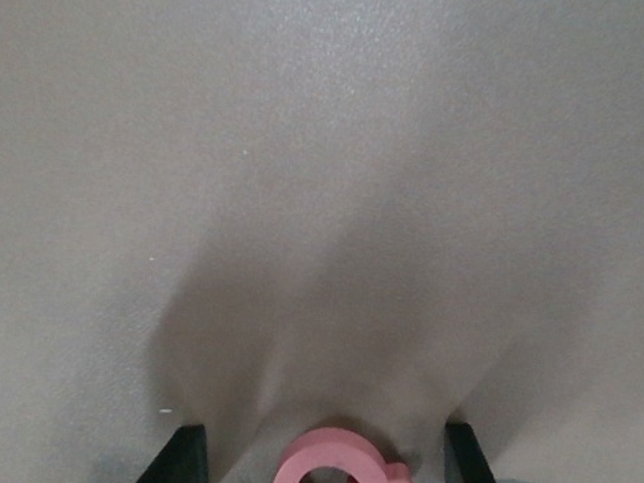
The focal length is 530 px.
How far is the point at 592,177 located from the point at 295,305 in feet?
0.281

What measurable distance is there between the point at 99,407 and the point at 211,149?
80 millimetres

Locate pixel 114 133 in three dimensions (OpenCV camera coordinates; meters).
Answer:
(-0.054, -0.028, 0.142)

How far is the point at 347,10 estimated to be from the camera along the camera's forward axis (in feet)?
0.436

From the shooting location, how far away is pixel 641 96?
0.130 metres

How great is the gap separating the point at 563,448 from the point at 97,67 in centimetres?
16.3

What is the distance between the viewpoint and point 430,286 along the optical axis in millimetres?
141

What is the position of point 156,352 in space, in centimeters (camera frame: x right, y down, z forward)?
(-4.5, 3.1, 14.9)

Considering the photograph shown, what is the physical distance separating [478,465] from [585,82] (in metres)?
0.100

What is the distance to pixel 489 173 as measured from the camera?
13.6 centimetres

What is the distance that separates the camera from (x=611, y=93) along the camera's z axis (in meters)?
0.131

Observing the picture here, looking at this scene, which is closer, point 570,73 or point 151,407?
point 570,73

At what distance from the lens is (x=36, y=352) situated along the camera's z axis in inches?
5.98

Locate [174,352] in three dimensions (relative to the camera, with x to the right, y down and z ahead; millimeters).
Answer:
(-40, 31, 149)

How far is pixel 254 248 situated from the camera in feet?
0.470

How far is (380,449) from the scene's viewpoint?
0.149 m

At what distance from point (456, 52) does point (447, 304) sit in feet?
0.215

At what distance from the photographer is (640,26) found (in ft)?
0.420

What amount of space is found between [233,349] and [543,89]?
107 mm
